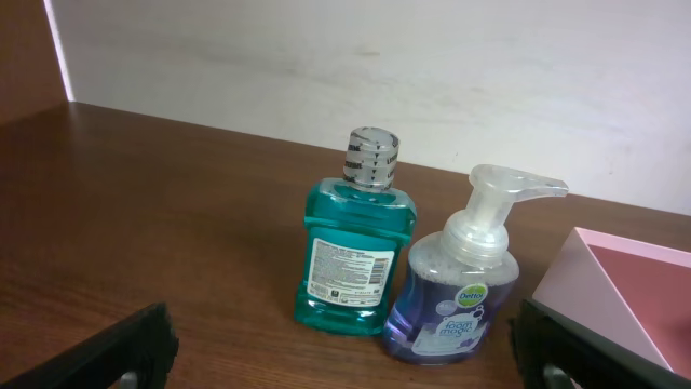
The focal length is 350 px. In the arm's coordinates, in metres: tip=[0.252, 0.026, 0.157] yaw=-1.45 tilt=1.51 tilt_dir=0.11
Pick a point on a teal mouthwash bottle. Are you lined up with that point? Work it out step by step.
Teal mouthwash bottle: pixel (361, 216)
Spot straight below the gripper: below the image
Error right in the image ≈ 0.019 m
Error up in the image ≈ 0.130 m
Image right, in the arm's axes = (cos(yaw), sin(yaw)) = (cos(-1.45), sin(-1.45)) = (0.121, -0.993)
Image up, in the arm's axes = (-sin(yaw), cos(yaw)) = (0.993, 0.121)
Move = error right · image right + error up · image up = 0.019 · (0.121, -0.993) + 0.130 · (0.993, 0.121) = (0.131, -0.003) m
New position = tip + move = (0.252, 0.026) + (0.131, -0.003) = (0.383, 0.023) m
Length of the move = √(0.131² + (-0.003)²) = 0.131 m
Lined up (within 0.02 m)? 0.131 ≥ 0.02, so no
